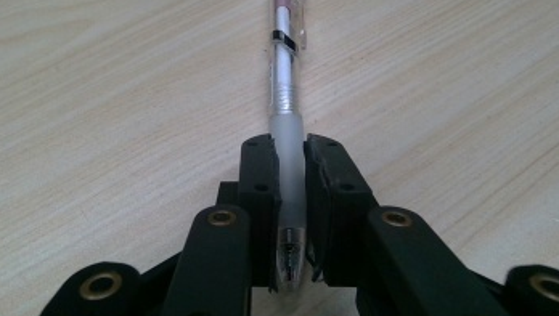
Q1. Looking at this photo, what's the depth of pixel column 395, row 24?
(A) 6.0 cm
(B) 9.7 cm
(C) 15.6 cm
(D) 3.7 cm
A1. C

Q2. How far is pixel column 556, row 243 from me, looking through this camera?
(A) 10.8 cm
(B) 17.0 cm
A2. A

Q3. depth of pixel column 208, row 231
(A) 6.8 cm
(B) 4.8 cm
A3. A

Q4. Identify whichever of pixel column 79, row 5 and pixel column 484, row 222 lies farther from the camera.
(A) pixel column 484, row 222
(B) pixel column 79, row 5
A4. B

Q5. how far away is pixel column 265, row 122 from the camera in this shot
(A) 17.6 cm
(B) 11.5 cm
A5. B

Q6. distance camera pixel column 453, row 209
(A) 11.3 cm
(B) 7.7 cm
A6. A

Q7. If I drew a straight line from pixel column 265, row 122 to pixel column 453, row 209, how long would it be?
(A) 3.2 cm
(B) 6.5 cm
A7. B

